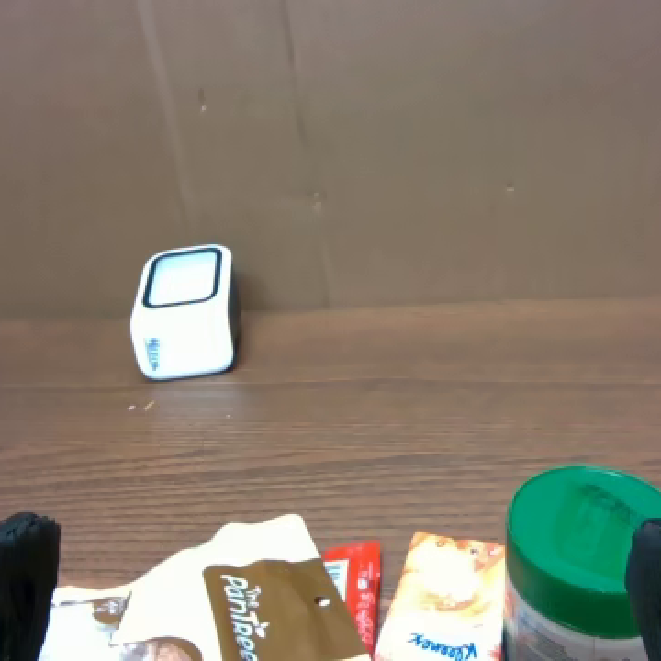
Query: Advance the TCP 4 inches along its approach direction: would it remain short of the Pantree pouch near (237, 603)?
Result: yes
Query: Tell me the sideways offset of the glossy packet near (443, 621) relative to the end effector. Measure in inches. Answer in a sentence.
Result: It's 1.6 inches right.
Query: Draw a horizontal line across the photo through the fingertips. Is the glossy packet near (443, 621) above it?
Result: No.
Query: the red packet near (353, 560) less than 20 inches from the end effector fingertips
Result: yes
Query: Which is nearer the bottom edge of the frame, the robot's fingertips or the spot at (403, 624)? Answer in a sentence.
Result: The spot at (403, 624) is closer to the bottom edge than the robot's fingertips.
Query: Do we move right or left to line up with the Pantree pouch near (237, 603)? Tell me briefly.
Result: My answer: left.
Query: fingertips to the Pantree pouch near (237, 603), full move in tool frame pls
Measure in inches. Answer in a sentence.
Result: Go 2.1 inches left, 6.6 inches down and 5.2 inches forward.
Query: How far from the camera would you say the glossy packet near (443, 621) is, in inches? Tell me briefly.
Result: Maybe 10.1 inches.
